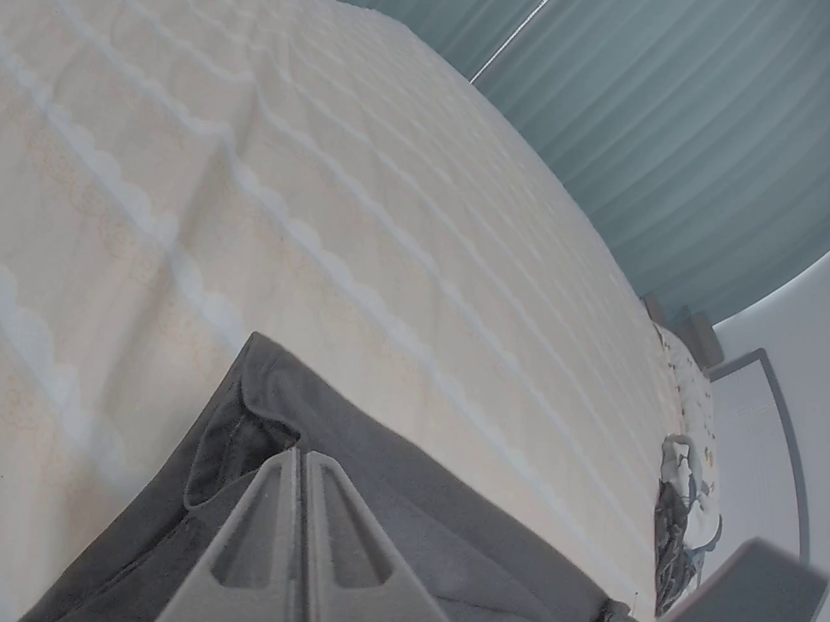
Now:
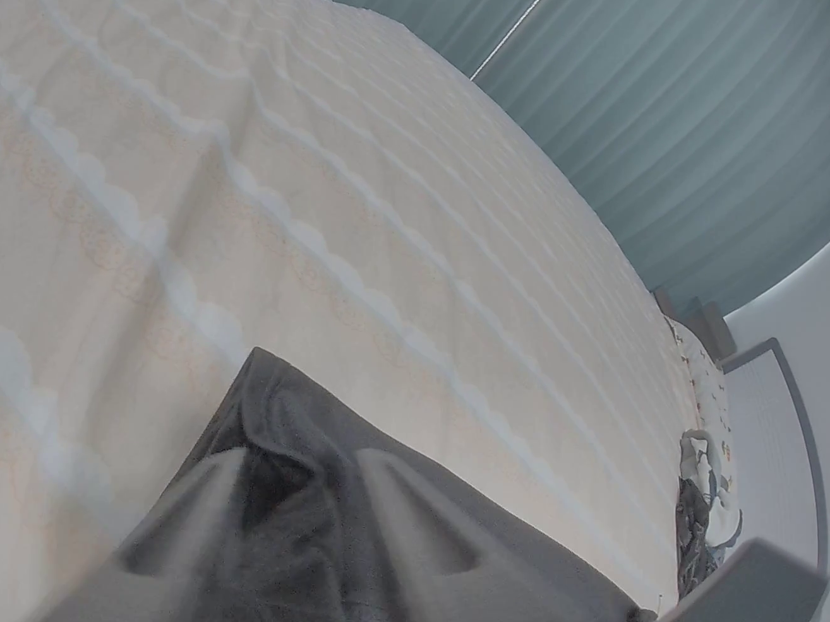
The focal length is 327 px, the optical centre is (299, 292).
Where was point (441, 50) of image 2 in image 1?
[443, 51]
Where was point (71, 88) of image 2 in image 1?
[86, 86]
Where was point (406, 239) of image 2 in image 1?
[395, 239]
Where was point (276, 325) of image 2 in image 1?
[273, 313]
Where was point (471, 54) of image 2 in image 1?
[473, 57]
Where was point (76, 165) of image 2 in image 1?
[93, 162]
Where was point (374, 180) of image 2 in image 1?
[368, 183]
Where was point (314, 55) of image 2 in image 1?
[317, 58]
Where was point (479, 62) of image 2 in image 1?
[480, 64]
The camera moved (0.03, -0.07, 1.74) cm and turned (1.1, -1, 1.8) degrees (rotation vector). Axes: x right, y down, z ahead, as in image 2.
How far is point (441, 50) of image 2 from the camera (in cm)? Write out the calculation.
In image 1: (443, 51)
Lens distortion: too large to triangulate
Depth ≈ 110.5 cm
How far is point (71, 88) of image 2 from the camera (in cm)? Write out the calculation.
In image 1: (86, 86)
Lens distortion: too large to triangulate
Depth ≈ 16.3 cm
